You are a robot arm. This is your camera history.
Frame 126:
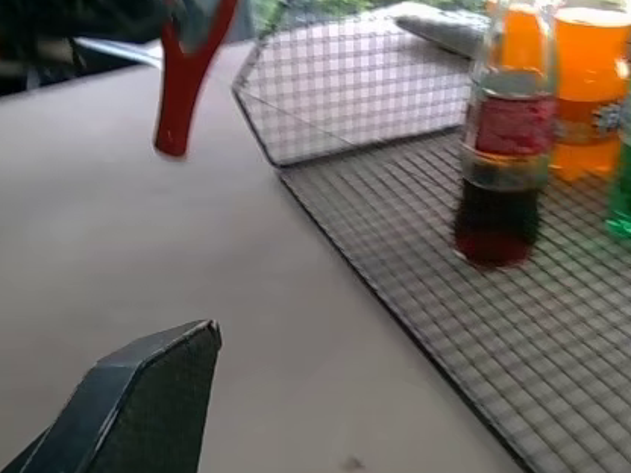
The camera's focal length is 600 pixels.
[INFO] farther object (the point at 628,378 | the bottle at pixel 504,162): the bottle at pixel 504,162
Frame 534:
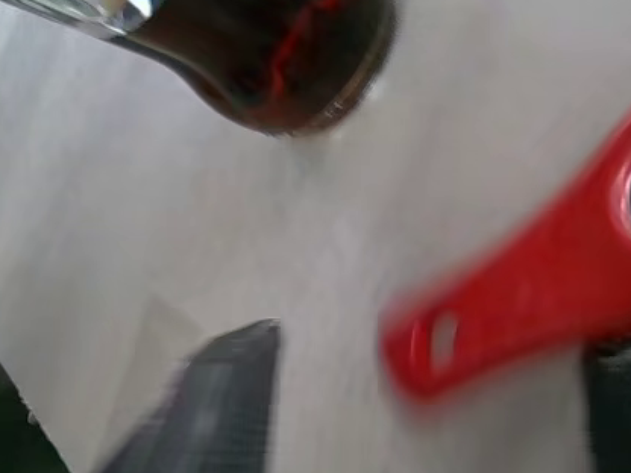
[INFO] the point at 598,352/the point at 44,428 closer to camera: the point at 598,352
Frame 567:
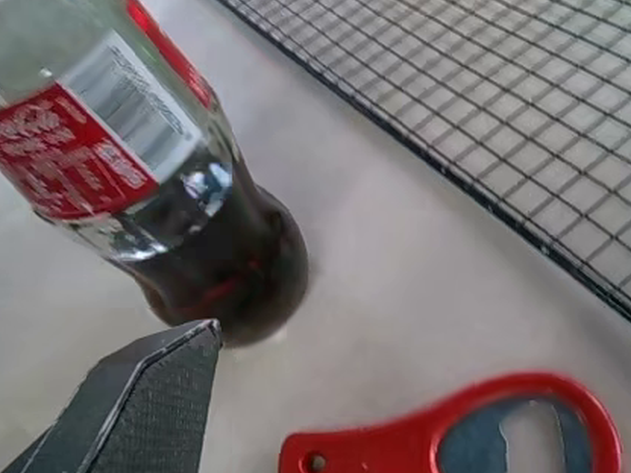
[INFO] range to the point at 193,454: 9.0 cm
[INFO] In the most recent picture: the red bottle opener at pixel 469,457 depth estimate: 15.1 cm
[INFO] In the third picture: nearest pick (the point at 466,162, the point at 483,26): the point at 466,162
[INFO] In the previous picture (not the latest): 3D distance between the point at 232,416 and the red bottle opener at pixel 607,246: 5.8 cm
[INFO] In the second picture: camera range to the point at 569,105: 10.7 cm
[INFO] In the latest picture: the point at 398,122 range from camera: 23.8 cm
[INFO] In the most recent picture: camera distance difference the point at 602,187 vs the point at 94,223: 2.6 cm
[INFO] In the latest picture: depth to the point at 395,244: 20.5 cm
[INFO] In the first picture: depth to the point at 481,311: 32.0 cm
